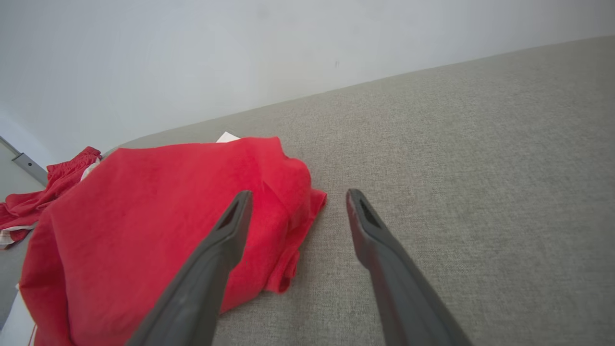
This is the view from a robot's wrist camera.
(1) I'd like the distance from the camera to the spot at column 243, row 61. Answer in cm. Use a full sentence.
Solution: The range from the camera to the spot at column 243, row 61 is 52.2cm.
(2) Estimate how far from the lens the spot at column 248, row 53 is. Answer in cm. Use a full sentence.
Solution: The camera is separated from the spot at column 248, row 53 by 50.8cm.
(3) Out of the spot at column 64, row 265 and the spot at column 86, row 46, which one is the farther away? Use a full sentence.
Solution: Seen from the camera, of the spot at column 64, row 265 and the spot at column 86, row 46 the further one is the spot at column 86, row 46.
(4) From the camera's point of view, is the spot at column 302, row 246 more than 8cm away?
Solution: Yes
